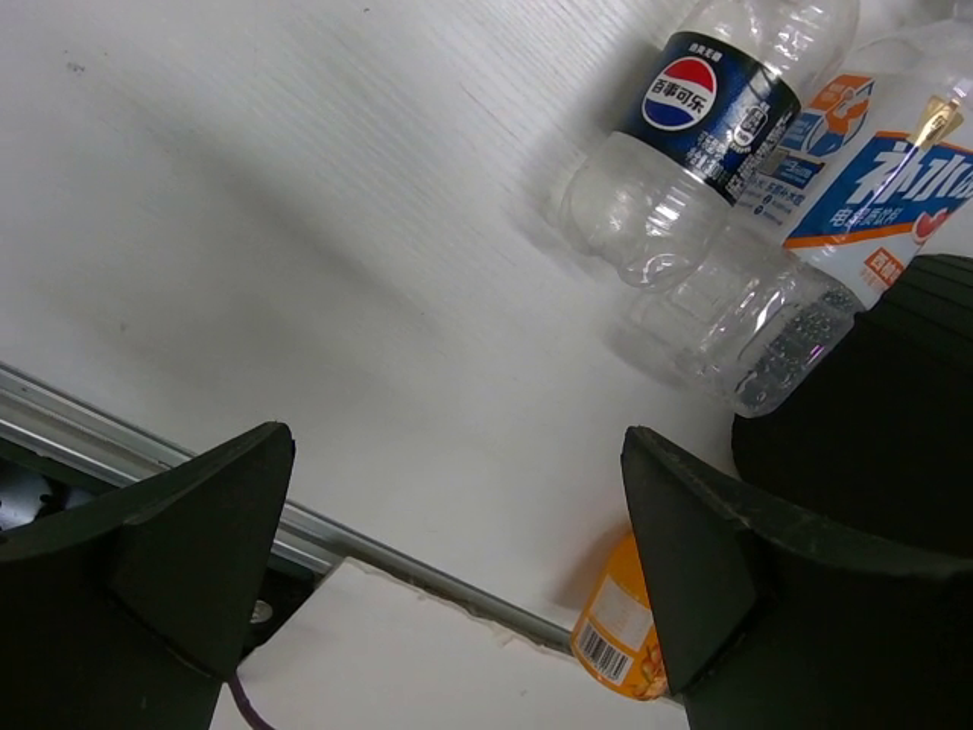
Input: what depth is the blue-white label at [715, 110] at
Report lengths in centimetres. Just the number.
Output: 20.6
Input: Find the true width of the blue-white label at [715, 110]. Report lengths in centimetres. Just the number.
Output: 5.1
